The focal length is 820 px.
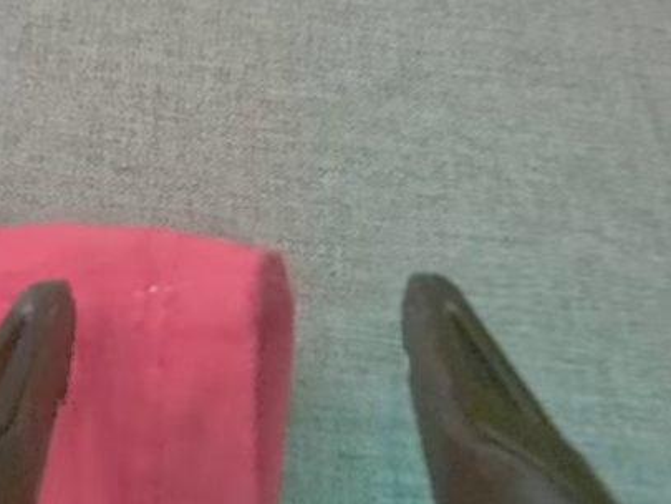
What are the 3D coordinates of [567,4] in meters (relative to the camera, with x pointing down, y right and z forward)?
(-0.051, 0.047, 0.174)

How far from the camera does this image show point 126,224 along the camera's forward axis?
0.424 ft

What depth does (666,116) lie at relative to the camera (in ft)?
0.540

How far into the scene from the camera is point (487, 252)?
0.466 ft

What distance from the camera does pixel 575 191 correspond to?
15.2 cm

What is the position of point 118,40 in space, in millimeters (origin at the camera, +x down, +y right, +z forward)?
(-39, -40, 146)

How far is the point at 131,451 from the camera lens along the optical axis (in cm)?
10.6

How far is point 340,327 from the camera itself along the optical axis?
13.0cm

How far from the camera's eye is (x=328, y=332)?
0.129 meters

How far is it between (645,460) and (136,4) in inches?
4.60

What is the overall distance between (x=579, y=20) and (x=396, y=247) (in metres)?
0.069

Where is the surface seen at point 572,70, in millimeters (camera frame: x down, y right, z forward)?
(-35, 45, 165)

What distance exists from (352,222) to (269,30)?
0.043 metres

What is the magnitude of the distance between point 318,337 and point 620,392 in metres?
0.049

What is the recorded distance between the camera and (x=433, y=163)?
0.148m

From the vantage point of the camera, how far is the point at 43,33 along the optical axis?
0.469ft
